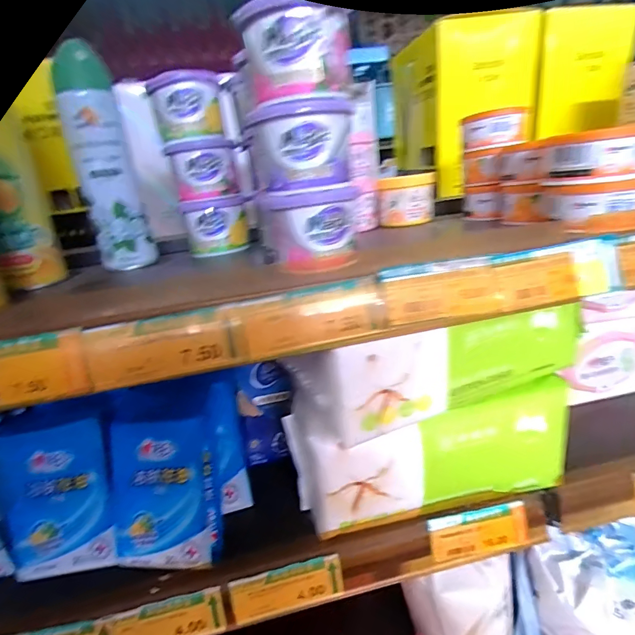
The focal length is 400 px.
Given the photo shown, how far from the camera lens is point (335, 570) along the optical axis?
12.73 inches

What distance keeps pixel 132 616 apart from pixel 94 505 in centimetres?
8.9

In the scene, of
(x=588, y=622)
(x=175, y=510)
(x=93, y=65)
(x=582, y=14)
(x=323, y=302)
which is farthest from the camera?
(x=582, y=14)

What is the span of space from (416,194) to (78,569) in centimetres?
47.5

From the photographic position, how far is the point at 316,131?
0.820ft

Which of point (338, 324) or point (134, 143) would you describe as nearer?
point (338, 324)

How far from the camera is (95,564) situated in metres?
0.335

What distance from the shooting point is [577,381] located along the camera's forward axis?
17.55 inches

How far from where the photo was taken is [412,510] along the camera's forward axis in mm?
329

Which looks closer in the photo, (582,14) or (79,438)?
(79,438)

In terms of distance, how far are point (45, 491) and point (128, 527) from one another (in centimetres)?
7.3

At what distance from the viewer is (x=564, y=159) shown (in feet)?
0.986

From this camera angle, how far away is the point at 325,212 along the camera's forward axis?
0.886 feet

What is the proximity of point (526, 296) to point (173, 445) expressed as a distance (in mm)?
293

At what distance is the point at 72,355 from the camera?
216mm

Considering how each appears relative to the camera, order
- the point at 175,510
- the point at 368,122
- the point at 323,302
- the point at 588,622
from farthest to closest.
the point at 368,122
the point at 588,622
the point at 175,510
the point at 323,302

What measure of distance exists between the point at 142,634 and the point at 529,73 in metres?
0.769

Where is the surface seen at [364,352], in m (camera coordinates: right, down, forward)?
(0.031, 0.023, 0.258)

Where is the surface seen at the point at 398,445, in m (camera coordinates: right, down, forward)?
(0.062, 0.098, 0.302)

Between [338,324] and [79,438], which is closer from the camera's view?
[338,324]

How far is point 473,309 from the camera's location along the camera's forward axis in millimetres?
264

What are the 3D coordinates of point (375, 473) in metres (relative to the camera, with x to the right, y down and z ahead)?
(0.045, 0.121, 0.307)

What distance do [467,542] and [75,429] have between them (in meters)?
0.346
